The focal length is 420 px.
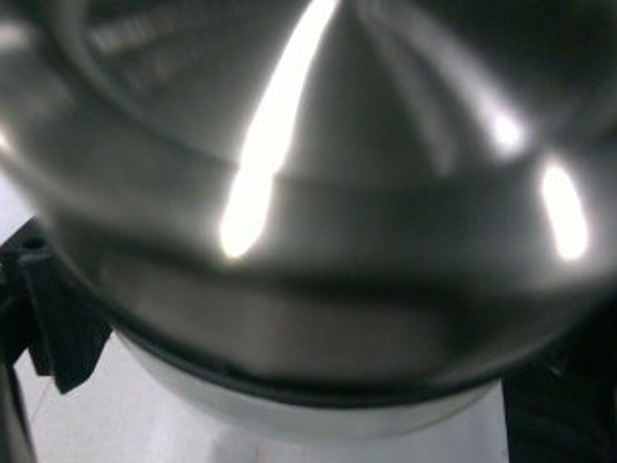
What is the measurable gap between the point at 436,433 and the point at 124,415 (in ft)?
0.445

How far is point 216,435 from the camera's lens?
17.1 centimetres

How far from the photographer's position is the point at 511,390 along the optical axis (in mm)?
202

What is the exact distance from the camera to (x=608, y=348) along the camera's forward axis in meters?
0.075

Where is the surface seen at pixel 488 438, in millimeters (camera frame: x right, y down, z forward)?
(80, 92, 192)

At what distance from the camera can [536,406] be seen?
19.9 cm

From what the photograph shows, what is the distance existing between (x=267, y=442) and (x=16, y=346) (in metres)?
0.127

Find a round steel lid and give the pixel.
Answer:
[328,193]

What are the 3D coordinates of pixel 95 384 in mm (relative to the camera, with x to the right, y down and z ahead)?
(-92, 66, 173)

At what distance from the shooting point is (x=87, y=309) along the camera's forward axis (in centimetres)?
7.9

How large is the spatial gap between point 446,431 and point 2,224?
0.779 ft

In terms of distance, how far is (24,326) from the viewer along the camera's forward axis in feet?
0.235

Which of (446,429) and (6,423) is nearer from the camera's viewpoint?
(6,423)

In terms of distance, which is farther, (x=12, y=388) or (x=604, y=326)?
(x=604, y=326)

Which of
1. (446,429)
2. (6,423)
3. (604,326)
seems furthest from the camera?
(446,429)

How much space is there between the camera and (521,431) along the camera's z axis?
0.640ft

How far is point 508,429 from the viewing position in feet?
0.641
